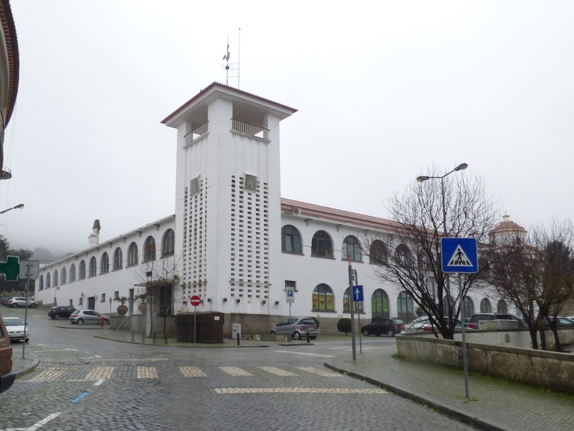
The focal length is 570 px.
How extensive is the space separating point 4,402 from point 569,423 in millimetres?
9128

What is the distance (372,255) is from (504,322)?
1006 centimetres

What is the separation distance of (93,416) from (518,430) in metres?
6.15

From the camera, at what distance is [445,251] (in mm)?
10828

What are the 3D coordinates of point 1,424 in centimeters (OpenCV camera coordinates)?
(-399, 292, 800)

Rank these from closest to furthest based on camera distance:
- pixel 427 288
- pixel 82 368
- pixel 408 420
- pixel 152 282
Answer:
1. pixel 408 420
2. pixel 82 368
3. pixel 427 288
4. pixel 152 282

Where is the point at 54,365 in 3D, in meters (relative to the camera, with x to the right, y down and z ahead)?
(-6.70, 4.33, 16.48)

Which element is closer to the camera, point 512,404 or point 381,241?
point 512,404

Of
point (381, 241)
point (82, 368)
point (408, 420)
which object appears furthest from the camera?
point (381, 241)

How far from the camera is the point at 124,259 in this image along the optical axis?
5428 centimetres

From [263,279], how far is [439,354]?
2558 cm

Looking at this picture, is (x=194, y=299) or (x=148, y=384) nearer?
(x=148, y=384)

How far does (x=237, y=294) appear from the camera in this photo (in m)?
39.2

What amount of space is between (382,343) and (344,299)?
16.4m

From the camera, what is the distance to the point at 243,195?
41188 mm

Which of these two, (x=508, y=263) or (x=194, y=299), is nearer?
(x=508, y=263)

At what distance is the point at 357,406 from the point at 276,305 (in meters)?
31.6

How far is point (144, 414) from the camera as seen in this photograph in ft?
28.8

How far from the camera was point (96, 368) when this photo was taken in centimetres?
1538

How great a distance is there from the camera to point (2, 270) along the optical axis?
65.9ft

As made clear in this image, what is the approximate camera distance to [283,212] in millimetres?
44375

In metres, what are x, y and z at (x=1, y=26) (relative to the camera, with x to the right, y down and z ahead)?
(-8.73, -5.79, 17.50)

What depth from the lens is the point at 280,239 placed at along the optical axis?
42906 millimetres
